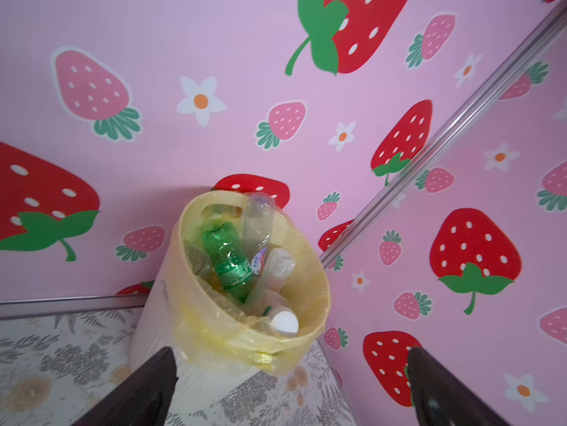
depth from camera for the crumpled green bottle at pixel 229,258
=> That's 42.4 centimeters.
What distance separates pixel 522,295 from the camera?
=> About 45.2 centimeters.
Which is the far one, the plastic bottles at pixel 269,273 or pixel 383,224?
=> pixel 383,224
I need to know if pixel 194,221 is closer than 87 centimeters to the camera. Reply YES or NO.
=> YES
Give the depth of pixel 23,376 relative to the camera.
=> About 34.9 centimeters from the camera.
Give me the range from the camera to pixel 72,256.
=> Pixel 72,256 sits about 40.8 centimeters away.
